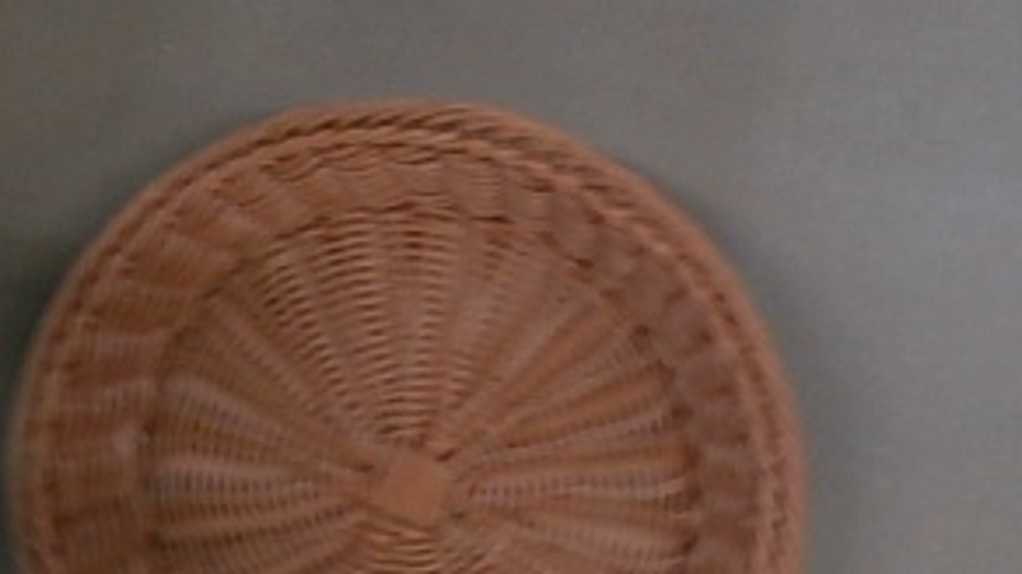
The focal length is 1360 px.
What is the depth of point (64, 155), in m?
0.527
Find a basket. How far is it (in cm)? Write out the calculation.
Pixel: (414, 491)
Opposite edges: (12, 491), (803, 491)
Size in pixels = 803 - 12 = 791 px
Physical size ~ 28.9 cm
Depth = focal length * physical size / size in pixels = 1360 * 28.9 / 791 = 49.7 cm
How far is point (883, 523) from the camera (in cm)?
54.5
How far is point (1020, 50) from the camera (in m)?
0.508
